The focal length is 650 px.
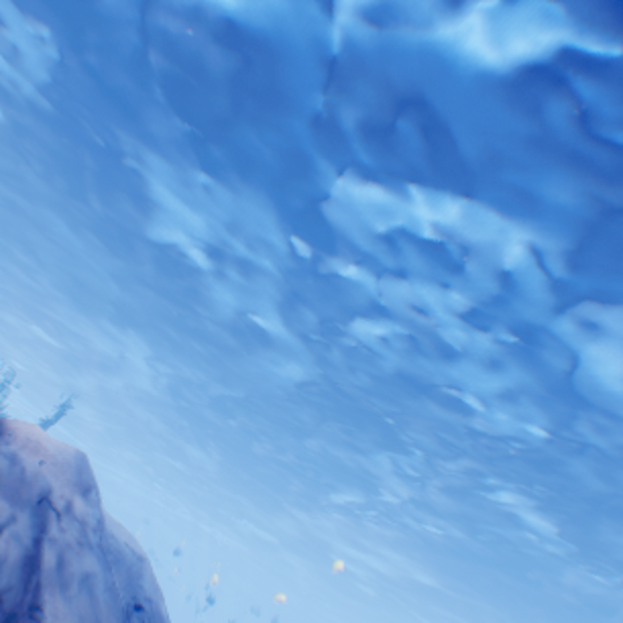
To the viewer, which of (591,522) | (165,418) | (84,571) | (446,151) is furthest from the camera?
(165,418)

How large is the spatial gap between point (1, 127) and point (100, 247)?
4236mm

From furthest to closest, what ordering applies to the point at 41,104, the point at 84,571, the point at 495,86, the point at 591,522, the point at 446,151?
the point at 591,522
the point at 41,104
the point at 446,151
the point at 495,86
the point at 84,571

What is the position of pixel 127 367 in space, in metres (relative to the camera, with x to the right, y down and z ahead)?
(-7.93, 2.41, 26.88)

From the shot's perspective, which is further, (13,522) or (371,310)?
(371,310)

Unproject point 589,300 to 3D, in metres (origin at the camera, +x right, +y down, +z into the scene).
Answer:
(4.54, -0.07, 12.16)

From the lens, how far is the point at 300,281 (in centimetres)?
1561

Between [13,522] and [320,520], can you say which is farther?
[320,520]

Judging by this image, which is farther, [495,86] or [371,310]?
[371,310]

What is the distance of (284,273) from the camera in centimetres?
1563

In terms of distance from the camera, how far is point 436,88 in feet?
33.2

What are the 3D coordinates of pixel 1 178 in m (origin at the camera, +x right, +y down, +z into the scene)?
(-8.93, -3.80, 18.11)

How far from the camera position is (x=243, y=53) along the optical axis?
36.2ft

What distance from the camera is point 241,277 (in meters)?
16.6

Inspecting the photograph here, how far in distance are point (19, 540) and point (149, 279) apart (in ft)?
49.8

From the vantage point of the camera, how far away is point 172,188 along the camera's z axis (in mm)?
14838

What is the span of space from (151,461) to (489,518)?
24860 mm

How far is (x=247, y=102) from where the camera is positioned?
11.8 metres

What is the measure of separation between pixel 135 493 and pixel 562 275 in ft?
169

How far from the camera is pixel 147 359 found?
2484cm

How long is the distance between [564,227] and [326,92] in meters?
4.21

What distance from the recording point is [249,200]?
14.0m

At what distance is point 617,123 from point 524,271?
3268 millimetres
